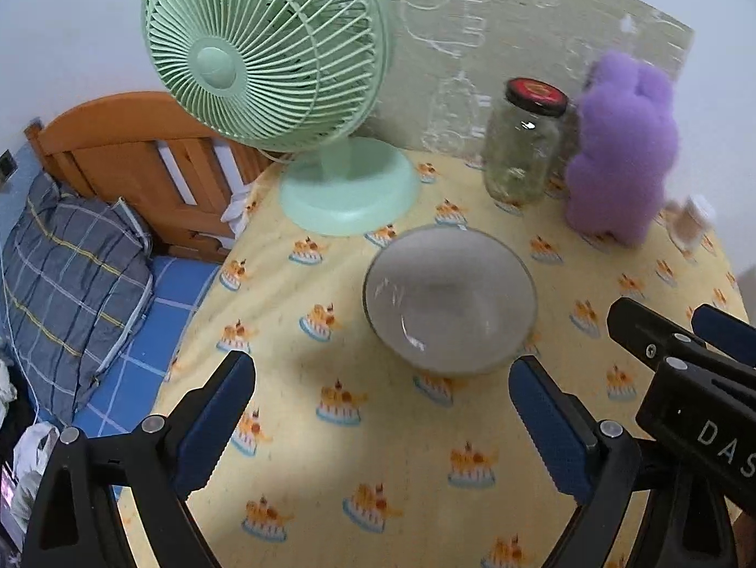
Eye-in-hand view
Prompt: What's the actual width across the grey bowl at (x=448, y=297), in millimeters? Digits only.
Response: 126

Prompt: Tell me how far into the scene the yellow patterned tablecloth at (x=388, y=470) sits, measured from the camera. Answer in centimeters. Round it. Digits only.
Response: 22

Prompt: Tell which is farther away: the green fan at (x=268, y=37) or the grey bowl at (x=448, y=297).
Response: grey bowl

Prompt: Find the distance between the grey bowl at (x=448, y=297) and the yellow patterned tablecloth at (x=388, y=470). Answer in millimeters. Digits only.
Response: 146

